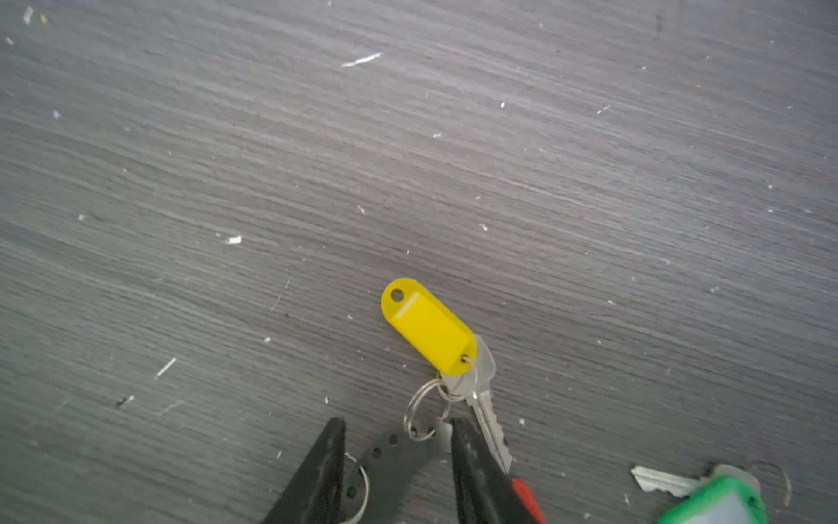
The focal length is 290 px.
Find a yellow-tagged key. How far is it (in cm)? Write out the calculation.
Pixel: (437, 333)
Endpoints: (388, 285), (470, 366)
Size in pixels = √((470 - 388)² + (366 - 285)²) = 115 px
True size ≈ 5.0 cm
Depth = focal length × true size / size in pixels = 290 × 5.0 / 115 = 12.6 cm
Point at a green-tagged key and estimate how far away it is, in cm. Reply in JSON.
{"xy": [722, 495], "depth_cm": 12.0}
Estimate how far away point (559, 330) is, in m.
0.14
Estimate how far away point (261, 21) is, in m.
0.17
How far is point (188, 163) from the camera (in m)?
0.15
